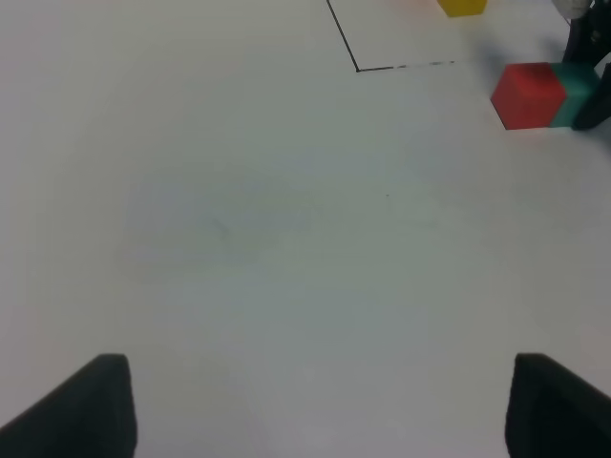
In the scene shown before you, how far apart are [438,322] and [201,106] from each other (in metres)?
0.25

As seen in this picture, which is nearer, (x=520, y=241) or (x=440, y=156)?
(x=520, y=241)

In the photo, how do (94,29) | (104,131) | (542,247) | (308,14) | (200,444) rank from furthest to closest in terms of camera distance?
(308,14)
(94,29)
(104,131)
(542,247)
(200,444)

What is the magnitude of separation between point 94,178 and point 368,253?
0.20 metres

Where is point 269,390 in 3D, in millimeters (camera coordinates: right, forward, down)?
(-20, 341, 97)

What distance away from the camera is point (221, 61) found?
50.4 centimetres

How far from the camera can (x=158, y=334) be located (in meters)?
0.36

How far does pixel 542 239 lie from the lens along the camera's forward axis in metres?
0.42

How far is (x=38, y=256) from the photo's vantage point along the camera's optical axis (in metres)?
0.38

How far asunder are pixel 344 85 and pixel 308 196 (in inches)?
4.91

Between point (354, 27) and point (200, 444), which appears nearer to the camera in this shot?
point (200, 444)

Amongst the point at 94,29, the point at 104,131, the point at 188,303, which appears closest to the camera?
the point at 188,303

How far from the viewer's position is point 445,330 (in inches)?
14.62

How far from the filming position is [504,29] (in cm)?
55.8

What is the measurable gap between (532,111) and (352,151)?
14.7 centimetres

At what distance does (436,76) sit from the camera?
512 millimetres

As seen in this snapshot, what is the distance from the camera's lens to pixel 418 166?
1.478ft

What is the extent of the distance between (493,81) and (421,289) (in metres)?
0.23

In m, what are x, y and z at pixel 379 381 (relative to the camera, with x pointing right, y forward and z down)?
(0.045, 0.349, 0.093)

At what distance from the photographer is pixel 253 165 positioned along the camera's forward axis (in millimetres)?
440

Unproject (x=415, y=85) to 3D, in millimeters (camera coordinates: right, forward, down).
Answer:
(96, 504, -121)

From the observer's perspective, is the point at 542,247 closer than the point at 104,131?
Yes

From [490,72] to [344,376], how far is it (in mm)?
316
